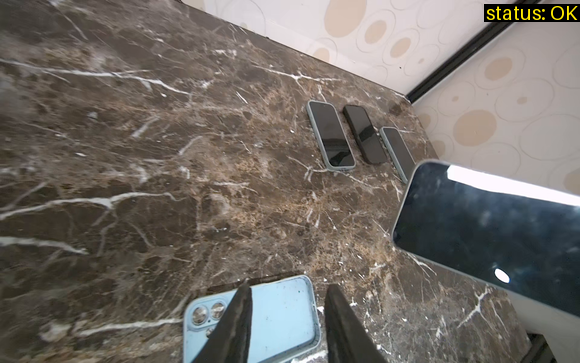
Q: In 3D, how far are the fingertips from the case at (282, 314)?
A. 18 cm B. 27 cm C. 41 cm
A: A
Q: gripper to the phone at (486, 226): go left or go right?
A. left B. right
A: B
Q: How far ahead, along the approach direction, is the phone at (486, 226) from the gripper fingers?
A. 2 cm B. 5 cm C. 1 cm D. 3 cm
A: B
